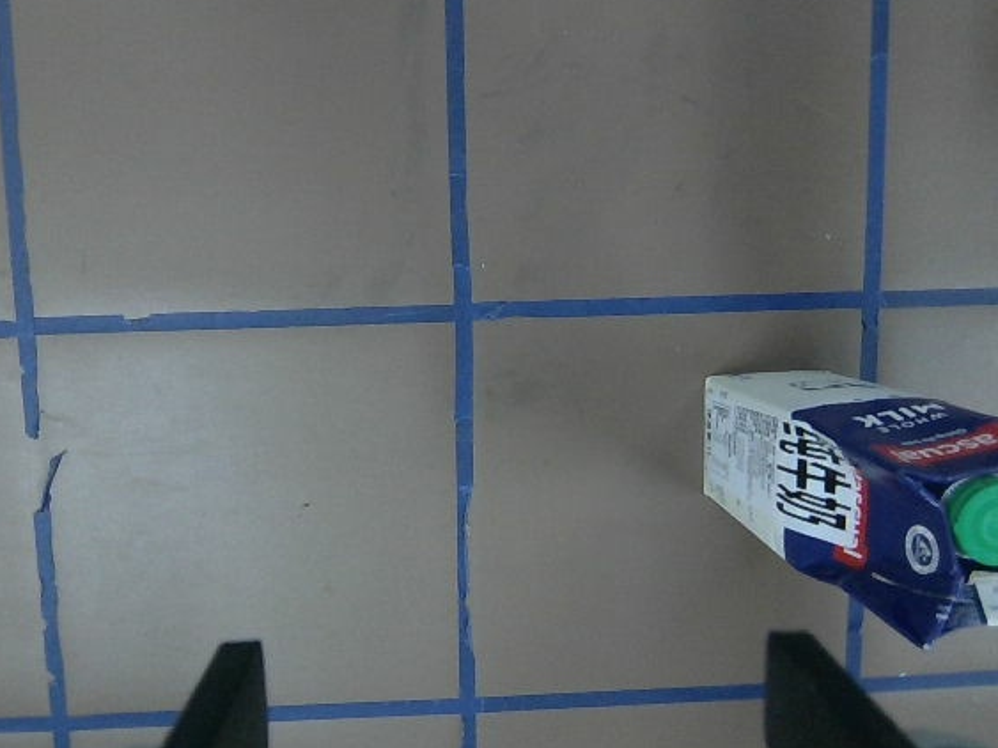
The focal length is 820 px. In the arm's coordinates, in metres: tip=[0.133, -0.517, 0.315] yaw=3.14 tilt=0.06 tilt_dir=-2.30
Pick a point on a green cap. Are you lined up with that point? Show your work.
Green cap: pixel (979, 498)
Spot straight below the gripper: (449, 419)
Error right in the picture ≈ 0.184 m
Error up in the picture ≈ -0.007 m
Picture right, in the arm's axes = (cos(yaw), sin(yaw)) = (cos(3.14), sin(3.14)) = (-1.000, 0.002)
Picture up, in the arm's axes = (-sin(yaw), cos(yaw)) = (-0.002, -1.000)
Move = error right × picture right + error up × picture up = 0.184 × (-1.000, 0.002) + (-0.007) × (-0.002, -1.000) = (-0.184, 0.007) m
Goal = tip + move = (0.133, -0.517) + (-0.184, 0.007) = (-0.051, -0.510) m
Distance to move = √((-0.184)² + 0.007²) = 0.184 m
Lined up (within 0.02 m)? 0.184 ≥ 0.02, so no
